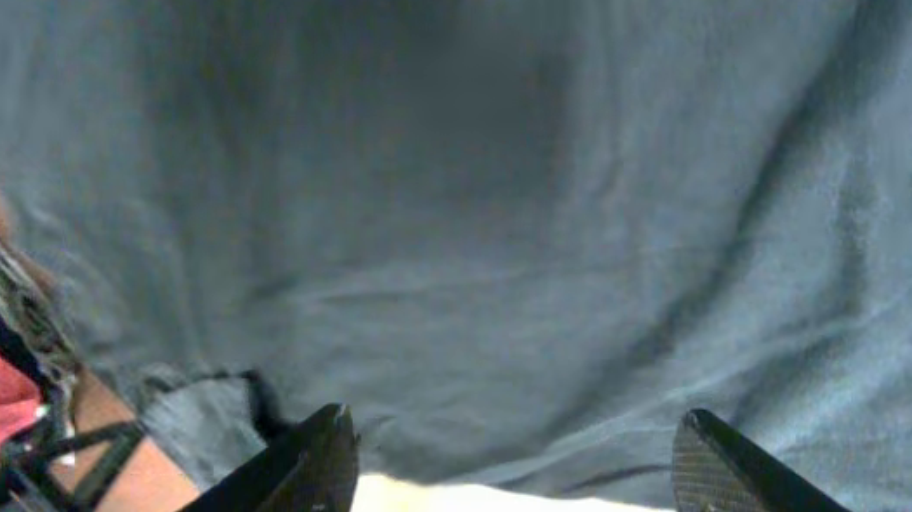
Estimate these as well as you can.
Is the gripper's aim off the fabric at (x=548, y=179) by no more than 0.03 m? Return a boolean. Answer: true
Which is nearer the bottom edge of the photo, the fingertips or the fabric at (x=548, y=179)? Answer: the fingertips
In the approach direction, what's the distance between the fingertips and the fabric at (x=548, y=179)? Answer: 0.130 m
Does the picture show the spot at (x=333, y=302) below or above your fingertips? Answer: above
